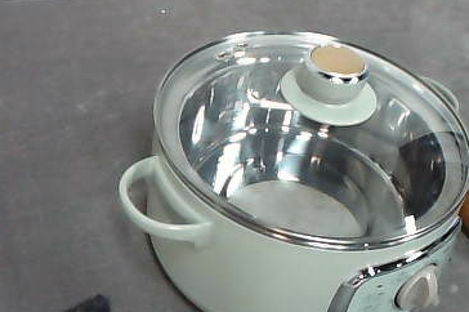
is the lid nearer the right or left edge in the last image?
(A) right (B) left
(A) right

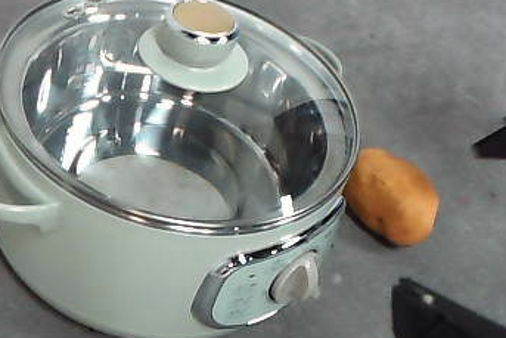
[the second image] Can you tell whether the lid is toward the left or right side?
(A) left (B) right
(A) left

